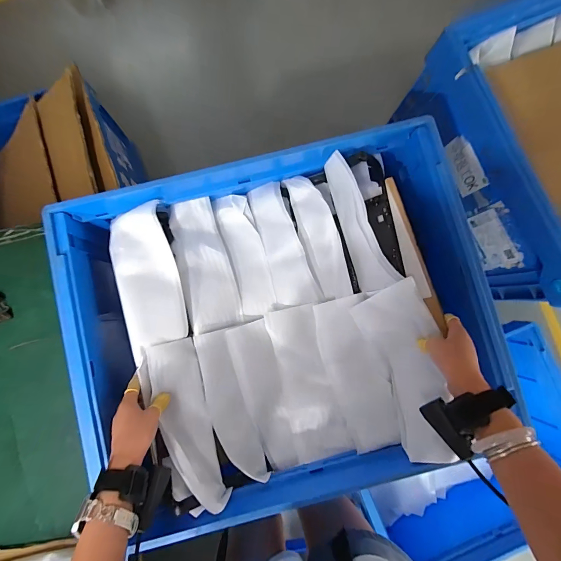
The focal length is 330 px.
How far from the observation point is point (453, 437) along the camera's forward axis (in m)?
0.417

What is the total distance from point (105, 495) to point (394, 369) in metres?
0.430

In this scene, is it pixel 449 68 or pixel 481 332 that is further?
pixel 449 68

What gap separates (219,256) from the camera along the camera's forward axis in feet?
1.922

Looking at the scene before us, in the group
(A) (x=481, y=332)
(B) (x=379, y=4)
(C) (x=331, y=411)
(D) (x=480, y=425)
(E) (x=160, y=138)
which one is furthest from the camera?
(B) (x=379, y=4)

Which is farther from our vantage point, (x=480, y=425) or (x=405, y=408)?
(x=405, y=408)

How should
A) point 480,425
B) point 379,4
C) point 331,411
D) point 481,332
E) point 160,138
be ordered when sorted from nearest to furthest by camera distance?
point 480,425 → point 481,332 → point 331,411 → point 160,138 → point 379,4

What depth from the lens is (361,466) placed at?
49.9 cm

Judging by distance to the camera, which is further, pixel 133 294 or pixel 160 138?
pixel 160 138

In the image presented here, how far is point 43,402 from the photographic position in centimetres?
52.7

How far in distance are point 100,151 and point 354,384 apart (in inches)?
31.28

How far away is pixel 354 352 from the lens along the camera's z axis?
0.550 m

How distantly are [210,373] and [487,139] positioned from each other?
0.609m

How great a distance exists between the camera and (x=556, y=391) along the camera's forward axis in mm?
964

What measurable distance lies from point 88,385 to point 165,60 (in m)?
1.500

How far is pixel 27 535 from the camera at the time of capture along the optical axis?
48.5cm

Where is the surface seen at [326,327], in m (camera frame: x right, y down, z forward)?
(0.076, 0.079, 0.560)

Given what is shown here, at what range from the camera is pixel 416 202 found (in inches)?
23.02

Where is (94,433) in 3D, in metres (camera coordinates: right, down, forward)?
(-0.257, 0.210, 0.441)

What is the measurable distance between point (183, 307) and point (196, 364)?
0.096m

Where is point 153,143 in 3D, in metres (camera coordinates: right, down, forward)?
(-0.592, -0.637, 1.467)

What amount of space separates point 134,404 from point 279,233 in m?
0.355

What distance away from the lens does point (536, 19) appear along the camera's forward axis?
62.2 cm
